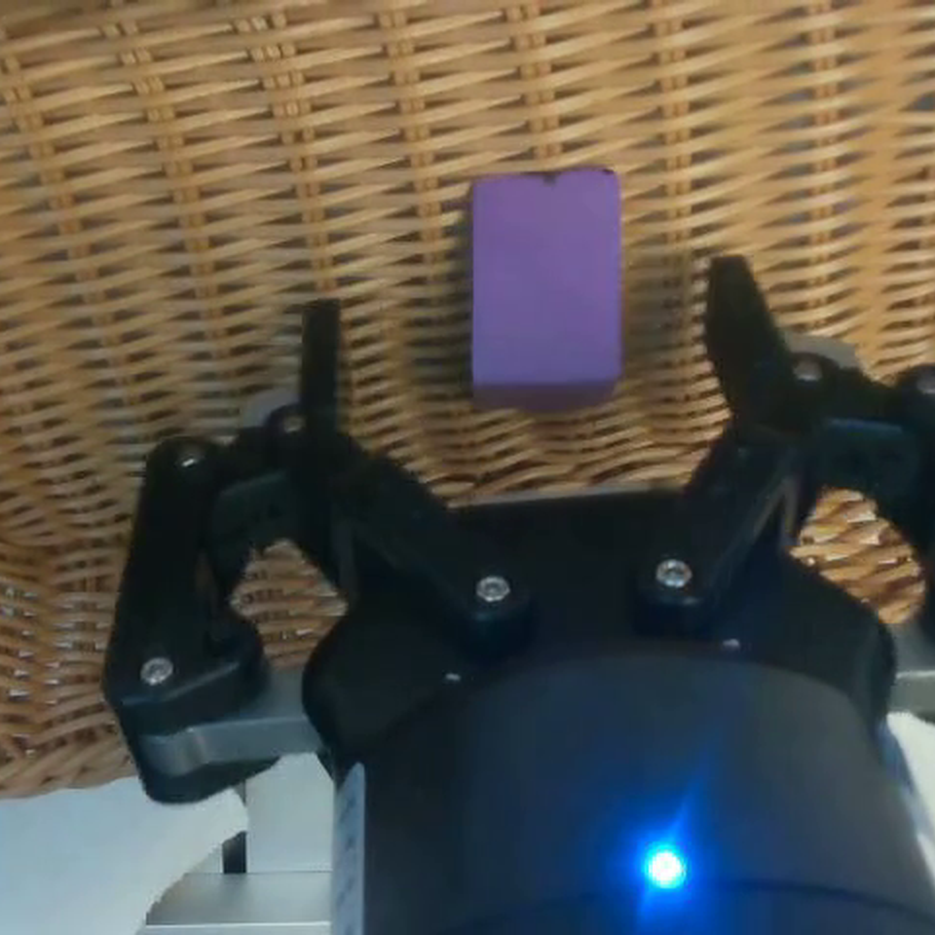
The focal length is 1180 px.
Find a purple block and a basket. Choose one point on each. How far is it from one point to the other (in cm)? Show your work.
Purple block: at (546, 234), depth ≈ 24.1 cm
Basket: at (26, 244), depth ≈ 24.9 cm
Difference in the image plane ≈ 10.8 cm
Depth difference = 24.9 − 24.1 = 0.8 cm
Distance = √(difference in the image plane² + depth difference²) = √(10.8² + 0.8²) = 10.8 cm
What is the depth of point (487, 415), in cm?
28.1
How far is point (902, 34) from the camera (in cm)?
23.1
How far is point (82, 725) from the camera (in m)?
0.28
